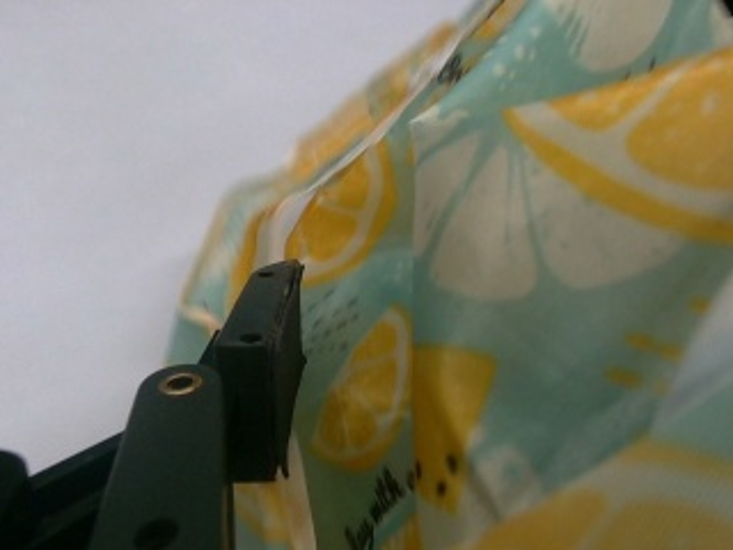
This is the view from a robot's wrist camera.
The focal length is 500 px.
### What's the depth to the cloth @ (564,299)? Round it.
10 cm

### Of pixel (134,104) and pixel (262,195), which one is farther from the camera?
pixel (134,104)

### How far from pixel (8,331) is the cloth @ (564,299)? Round it.
15 cm

### Find the distance between pixel (134,104) and pixel (262,195). Round it.
9 cm

